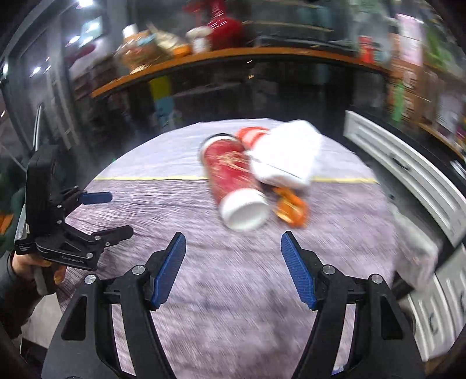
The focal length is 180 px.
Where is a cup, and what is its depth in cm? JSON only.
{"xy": [233, 181], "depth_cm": 24.6}
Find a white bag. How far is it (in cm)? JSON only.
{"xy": [286, 154], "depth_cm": 25.4}
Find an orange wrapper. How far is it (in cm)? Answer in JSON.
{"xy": [291, 208], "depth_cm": 25.5}
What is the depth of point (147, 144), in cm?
60.5
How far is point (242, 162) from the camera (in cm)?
28.2
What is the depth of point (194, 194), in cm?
34.0
